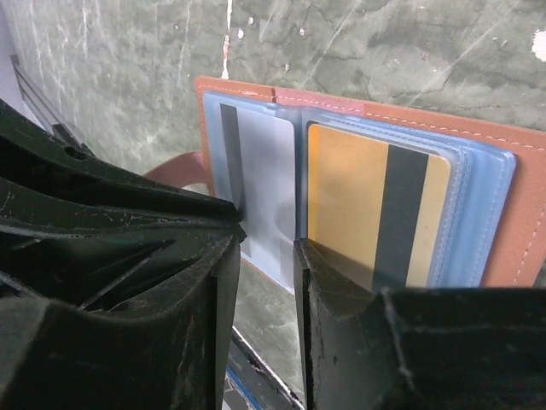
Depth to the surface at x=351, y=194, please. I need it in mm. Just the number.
118

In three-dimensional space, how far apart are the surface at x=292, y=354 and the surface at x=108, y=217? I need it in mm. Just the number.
138

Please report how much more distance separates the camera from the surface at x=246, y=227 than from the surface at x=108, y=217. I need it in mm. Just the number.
48

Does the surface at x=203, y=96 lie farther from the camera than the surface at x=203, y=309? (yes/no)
yes

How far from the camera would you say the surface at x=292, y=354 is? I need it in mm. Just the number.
206

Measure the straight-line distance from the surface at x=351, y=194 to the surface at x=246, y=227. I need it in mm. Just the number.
77

